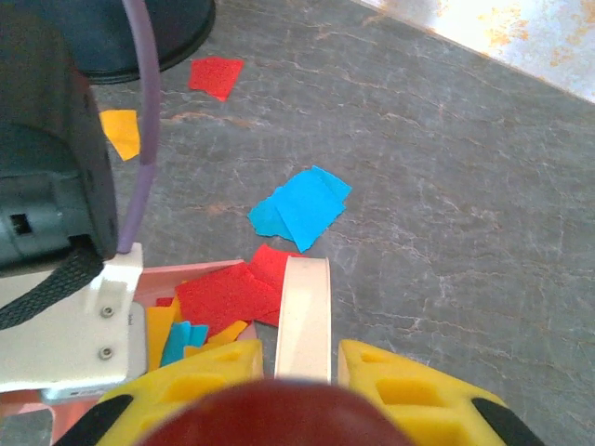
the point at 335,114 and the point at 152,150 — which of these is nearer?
the point at 152,150

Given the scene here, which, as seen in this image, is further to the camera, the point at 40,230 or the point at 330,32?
the point at 330,32

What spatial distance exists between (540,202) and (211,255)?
0.317m

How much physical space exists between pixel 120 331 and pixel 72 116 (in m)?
0.117

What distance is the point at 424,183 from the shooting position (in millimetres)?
352

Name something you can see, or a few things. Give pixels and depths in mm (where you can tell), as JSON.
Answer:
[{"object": "dark round bin", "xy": [158, 27]}, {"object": "cyan scrap", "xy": [299, 205], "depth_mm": 330}]

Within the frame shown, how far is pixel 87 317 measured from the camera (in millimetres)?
165

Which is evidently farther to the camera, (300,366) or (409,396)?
(300,366)

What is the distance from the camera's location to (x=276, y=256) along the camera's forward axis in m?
0.306

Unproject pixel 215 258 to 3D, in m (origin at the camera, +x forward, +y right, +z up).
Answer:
(0.305, -0.072, -0.033)

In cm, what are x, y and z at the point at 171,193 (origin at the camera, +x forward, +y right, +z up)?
(32.8, -11.7, 2.4)

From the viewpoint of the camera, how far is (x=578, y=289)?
1.035 ft

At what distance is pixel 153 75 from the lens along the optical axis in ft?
0.485

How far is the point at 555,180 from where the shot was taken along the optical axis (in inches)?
14.40

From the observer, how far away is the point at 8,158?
7.6 centimetres

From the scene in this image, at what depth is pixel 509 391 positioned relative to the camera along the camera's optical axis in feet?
0.902

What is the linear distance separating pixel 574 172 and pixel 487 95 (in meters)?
0.123

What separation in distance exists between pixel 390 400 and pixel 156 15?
391 mm
